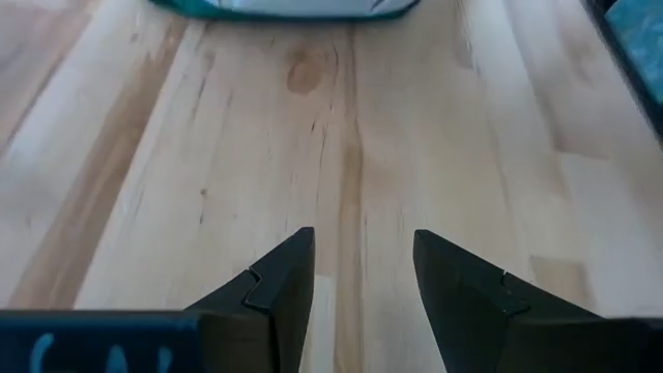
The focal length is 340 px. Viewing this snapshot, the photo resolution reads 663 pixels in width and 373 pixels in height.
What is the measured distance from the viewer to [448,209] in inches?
6.43

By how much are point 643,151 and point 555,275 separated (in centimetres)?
13.6

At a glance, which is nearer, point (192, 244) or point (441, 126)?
point (192, 244)

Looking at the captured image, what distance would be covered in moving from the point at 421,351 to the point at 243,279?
0.090m

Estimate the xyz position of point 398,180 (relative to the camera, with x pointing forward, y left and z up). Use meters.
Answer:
(0.165, -0.032, 0.004)

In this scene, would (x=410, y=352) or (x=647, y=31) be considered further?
(x=647, y=31)

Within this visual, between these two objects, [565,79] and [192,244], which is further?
[565,79]

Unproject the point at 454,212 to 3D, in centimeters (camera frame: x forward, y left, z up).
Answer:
(16.3, -5.9, -1.1)

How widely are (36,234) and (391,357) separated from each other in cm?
13.6

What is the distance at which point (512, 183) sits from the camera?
181 millimetres

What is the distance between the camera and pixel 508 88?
22.2cm

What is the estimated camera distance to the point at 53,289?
0.111 meters

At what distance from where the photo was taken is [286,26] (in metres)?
0.202

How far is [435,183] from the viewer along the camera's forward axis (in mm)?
169

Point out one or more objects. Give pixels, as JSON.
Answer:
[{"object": "bag", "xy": [300, 7]}]

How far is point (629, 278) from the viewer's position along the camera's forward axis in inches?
6.63

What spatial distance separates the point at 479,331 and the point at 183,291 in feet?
0.323

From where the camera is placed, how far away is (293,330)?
76mm
